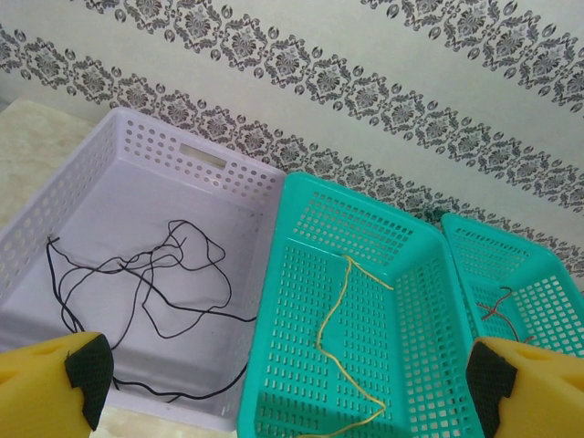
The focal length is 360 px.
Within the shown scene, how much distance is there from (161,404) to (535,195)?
64.7 centimetres

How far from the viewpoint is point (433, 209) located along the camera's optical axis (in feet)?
2.115

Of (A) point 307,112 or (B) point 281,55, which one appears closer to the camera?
(B) point 281,55

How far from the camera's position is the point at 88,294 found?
387 millimetres

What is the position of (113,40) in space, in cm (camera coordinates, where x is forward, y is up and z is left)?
(45.6, 23.3, 22.1)

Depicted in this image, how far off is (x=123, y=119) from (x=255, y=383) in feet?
1.233

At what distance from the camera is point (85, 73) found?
0.491 m

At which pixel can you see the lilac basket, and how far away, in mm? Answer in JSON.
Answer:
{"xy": [155, 146], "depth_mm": 500}

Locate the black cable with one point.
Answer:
[173, 274]

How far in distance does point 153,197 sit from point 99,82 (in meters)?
0.180

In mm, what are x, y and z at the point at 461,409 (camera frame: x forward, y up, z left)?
(390, -205, -192)

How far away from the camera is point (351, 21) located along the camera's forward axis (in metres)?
0.427

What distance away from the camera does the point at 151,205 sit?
49.2 centimetres

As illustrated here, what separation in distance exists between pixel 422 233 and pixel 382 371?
0.678 ft

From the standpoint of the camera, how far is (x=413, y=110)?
1.664 ft

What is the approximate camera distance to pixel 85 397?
0.085m

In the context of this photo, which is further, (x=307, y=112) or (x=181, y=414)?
(x=307, y=112)

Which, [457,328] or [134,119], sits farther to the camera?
[134,119]

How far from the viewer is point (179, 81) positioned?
49.3 centimetres
